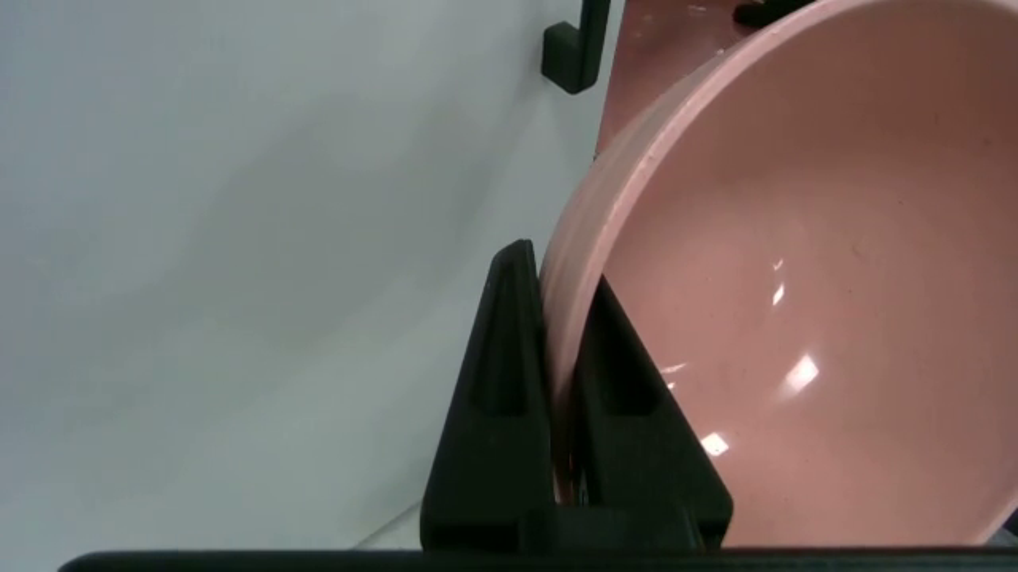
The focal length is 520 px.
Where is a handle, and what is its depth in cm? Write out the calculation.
Location: (575, 46)
Edge pixels: (544, 40), (601, 49)
Apparent size = √((601 − 544)² + (49 − 40)²) = 58 px
Real size ≈ 2.4 cm
Distance from the camera = focal length × real size ÷ apparent size = 520 × 2.4 ÷ 58 = 21.5 cm
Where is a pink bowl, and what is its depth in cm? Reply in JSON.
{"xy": [789, 216], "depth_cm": 15.3}
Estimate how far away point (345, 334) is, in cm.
27.6
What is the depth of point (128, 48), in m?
0.134
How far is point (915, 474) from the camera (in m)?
0.154
